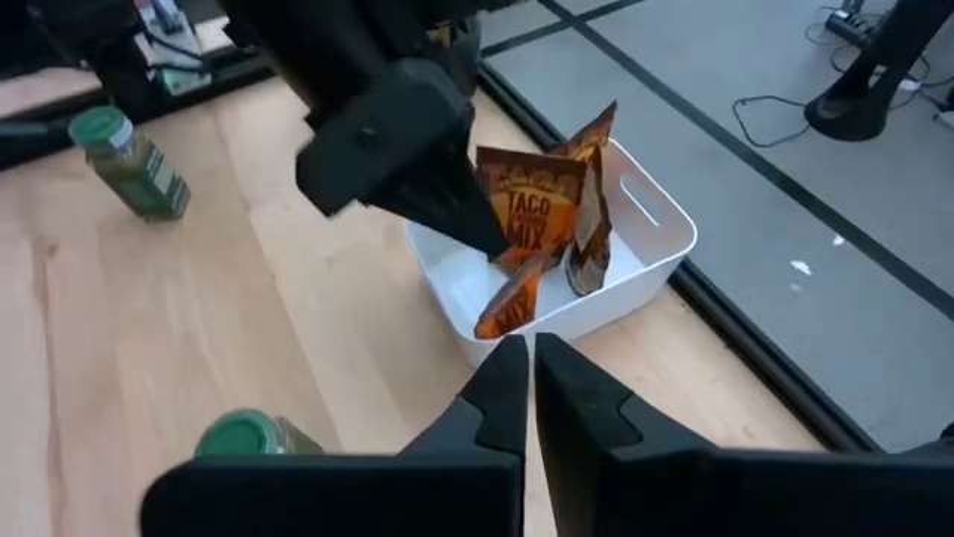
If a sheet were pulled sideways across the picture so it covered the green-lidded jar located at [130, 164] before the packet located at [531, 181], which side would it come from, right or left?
left
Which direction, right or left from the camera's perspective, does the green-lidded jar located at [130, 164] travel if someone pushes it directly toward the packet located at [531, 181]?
right
